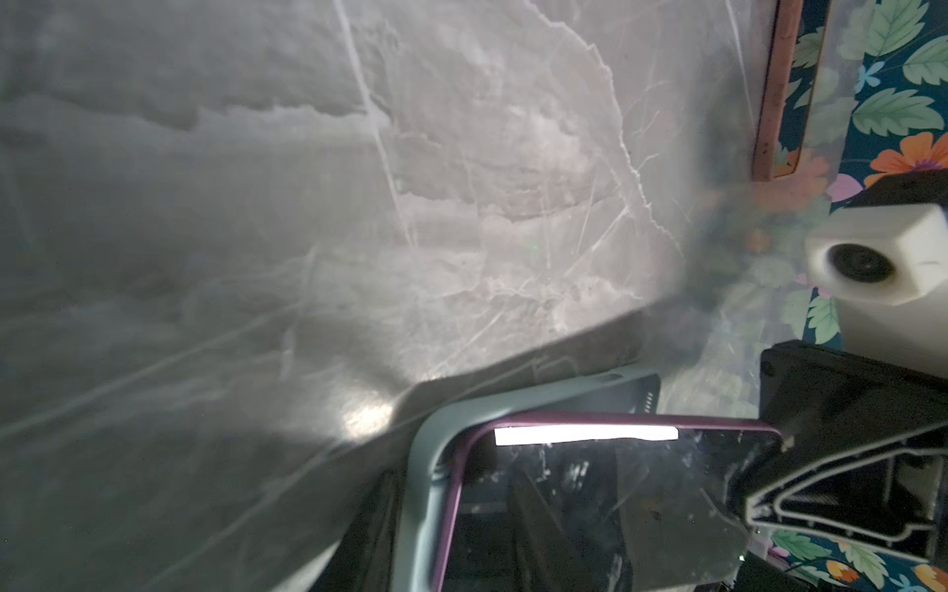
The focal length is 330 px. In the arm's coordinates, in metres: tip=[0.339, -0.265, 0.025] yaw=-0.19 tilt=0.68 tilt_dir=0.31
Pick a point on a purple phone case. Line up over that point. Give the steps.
Purple phone case: pixel (531, 418)
Spot straight below the gripper: (452, 489)
Gap right in the image ≈ 0.023 m
Gap up in the image ≈ 0.017 m
Image right, in the arm's axes = (cos(yaw), sin(yaw)) = (cos(-0.19), sin(-0.19)) = (0.982, -0.189)
Image up, in the arm's axes = (-sin(yaw), cos(yaw)) = (0.189, 0.982)
Move = gap right × image right + gap up × image up = 0.023 × (0.982, -0.189) + 0.017 × (0.189, 0.982) = (0.026, 0.012) m
Target = tip + move = (0.339, -0.265) + (0.026, 0.012) = (0.365, -0.253) m
Distance to move = √(0.026² + 0.012²) = 0.029 m
Already lined up (within 0.02 m)? 0.029 ≥ 0.02, so no
